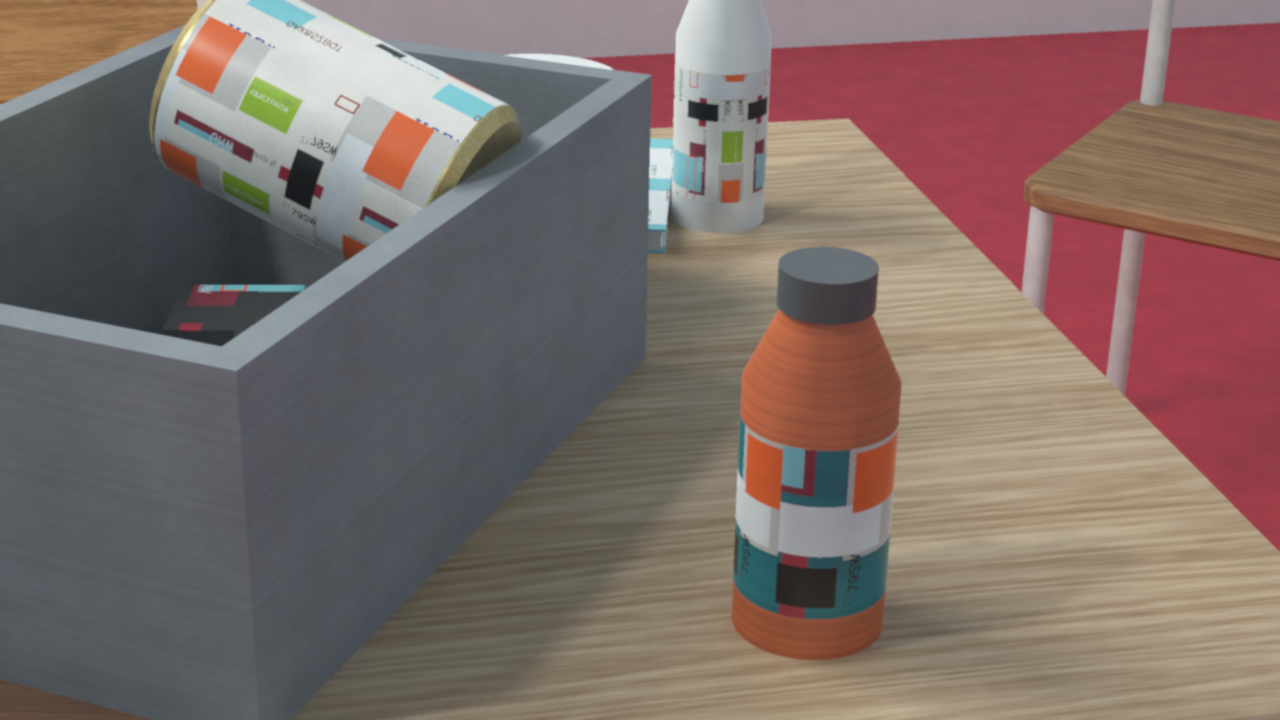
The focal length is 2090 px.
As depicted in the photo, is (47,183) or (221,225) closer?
(47,183)

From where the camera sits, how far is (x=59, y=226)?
30.90 inches

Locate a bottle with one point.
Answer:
[816, 464]

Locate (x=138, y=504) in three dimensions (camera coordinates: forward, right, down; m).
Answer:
(0.586, -0.140, 0.040)

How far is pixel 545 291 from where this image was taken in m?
0.746

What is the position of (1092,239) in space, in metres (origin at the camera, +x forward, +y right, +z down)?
(3.556, 0.769, -0.205)

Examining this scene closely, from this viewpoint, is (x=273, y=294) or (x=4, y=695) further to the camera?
(x=273, y=294)

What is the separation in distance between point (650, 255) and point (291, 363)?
0.399 metres

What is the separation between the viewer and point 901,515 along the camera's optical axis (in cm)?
74.1

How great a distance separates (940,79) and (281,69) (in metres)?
3.808

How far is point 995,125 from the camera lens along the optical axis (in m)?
4.119

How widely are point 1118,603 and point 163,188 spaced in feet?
1.350

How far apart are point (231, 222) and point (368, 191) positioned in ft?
0.731

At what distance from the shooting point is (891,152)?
155.73 inches

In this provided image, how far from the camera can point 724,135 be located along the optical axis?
973mm

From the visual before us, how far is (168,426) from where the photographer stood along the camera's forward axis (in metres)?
0.571

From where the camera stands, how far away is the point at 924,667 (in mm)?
651

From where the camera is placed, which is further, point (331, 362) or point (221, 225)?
point (221, 225)
